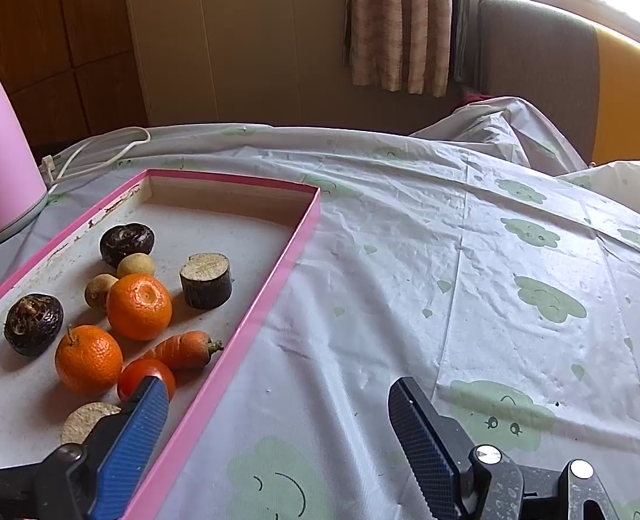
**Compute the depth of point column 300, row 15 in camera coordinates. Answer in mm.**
~1095 mm

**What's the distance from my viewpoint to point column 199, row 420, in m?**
~0.144 m

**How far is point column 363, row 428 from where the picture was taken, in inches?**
~6.3 in

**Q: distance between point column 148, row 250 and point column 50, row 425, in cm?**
~15.0 cm

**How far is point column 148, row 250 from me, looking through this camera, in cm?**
~25.0 cm

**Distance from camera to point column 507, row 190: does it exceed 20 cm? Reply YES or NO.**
YES

